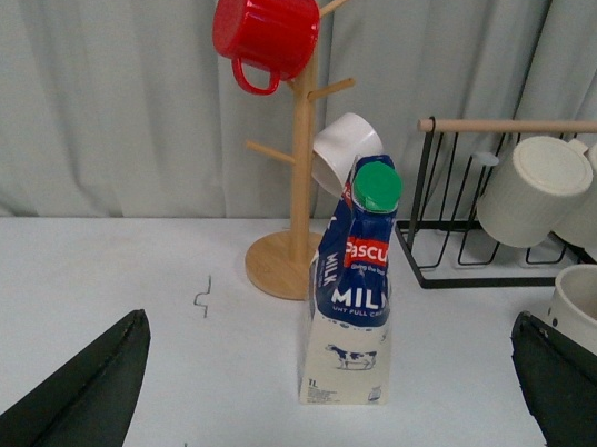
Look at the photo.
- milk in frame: Yes
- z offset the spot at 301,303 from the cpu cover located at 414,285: No cpu cover visible
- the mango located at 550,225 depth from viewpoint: Mango not found
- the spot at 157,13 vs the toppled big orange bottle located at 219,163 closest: No toppled big orange bottle in view
